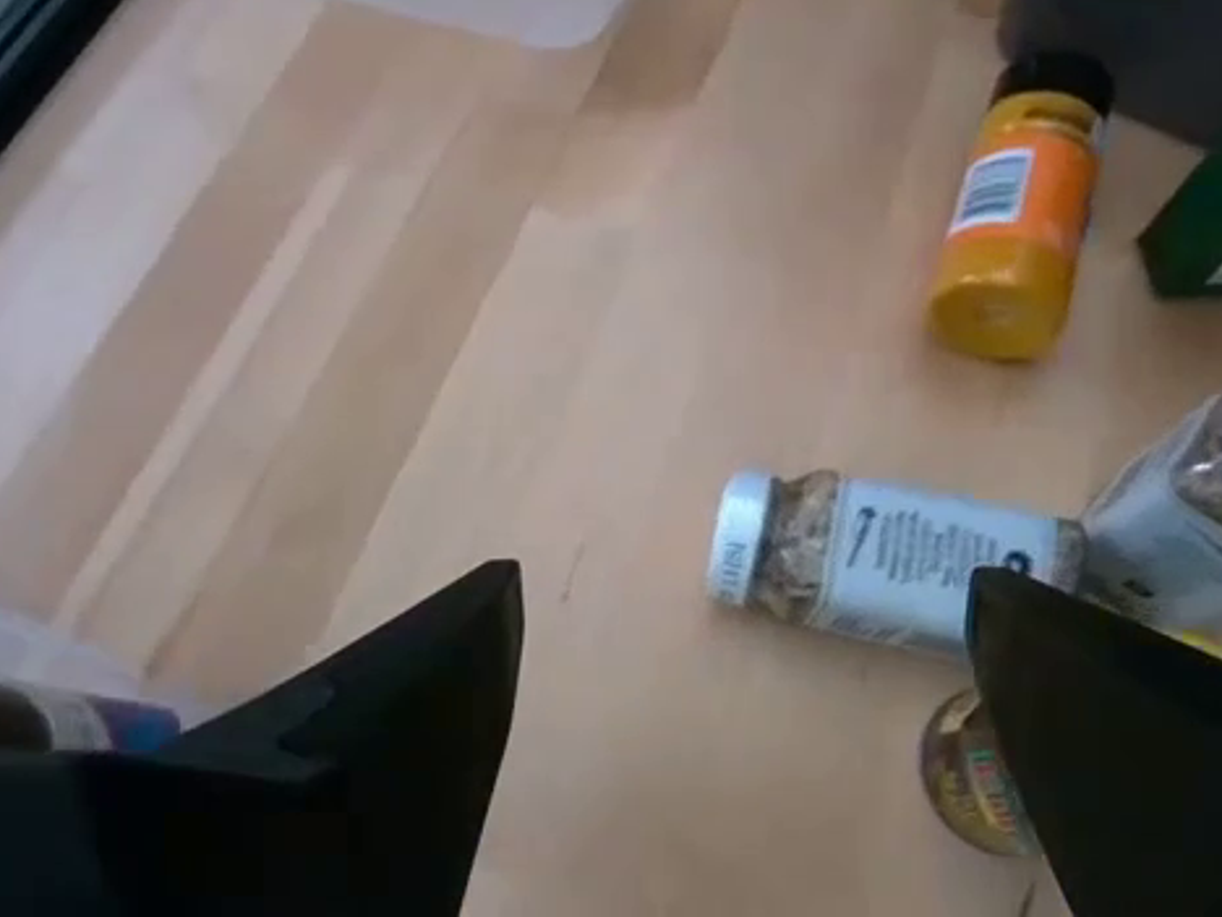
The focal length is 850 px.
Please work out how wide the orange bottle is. 0.043 m
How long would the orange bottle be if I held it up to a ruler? 0.119 m
